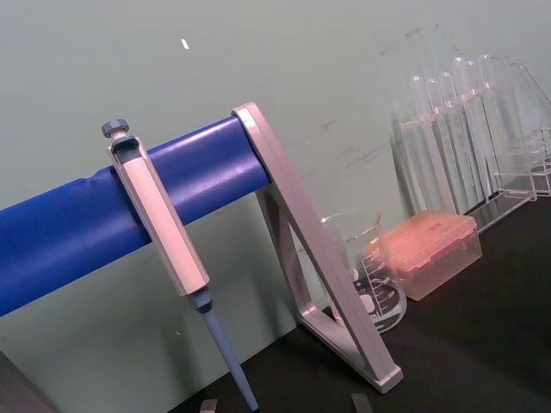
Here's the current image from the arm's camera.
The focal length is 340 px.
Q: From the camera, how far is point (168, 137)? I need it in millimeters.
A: Approximately 370 millimeters.
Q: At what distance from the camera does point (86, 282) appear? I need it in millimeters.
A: It's about 350 millimeters away.
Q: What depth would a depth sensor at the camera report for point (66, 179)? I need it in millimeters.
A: Roughly 335 millimeters from the viewpoint.
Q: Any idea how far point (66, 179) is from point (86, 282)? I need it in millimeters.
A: I'd say 108 millimeters.
